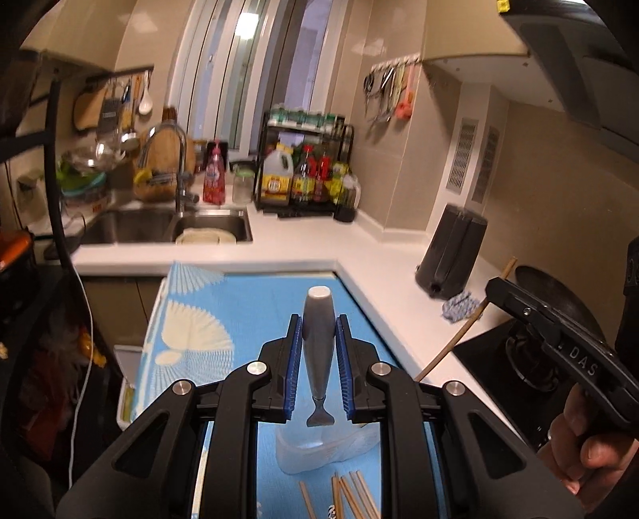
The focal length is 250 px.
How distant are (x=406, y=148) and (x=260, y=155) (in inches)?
22.88

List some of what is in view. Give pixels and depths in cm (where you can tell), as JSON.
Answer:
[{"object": "sink", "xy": [160, 228], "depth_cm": 83.9}, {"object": "grey-handled utensil", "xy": [318, 339], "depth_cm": 11.9}, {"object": "blue mat", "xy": [240, 304], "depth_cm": 52.6}, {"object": "clear plastic holder", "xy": [320, 451]}]

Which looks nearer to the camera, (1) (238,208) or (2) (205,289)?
(2) (205,289)

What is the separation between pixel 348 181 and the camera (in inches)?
37.44

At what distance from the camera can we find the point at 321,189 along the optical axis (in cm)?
104.9

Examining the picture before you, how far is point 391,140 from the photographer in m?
0.786

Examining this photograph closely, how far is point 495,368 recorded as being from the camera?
38.4 cm

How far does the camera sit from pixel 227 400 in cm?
6.0

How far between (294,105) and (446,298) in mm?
1079

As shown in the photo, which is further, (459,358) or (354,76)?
(354,76)

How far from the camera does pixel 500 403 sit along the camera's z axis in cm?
30.4

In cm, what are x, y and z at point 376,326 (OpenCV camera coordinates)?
(12.7, 14.9, 52.6)

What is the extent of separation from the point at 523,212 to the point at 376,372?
0.926 meters

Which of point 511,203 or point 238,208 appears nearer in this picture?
point 511,203

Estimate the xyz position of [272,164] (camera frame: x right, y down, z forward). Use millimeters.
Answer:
(-186, -378, 911)

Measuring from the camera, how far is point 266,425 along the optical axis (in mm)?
302

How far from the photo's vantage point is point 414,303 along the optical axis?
1.887 ft

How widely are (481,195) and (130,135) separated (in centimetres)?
143.5
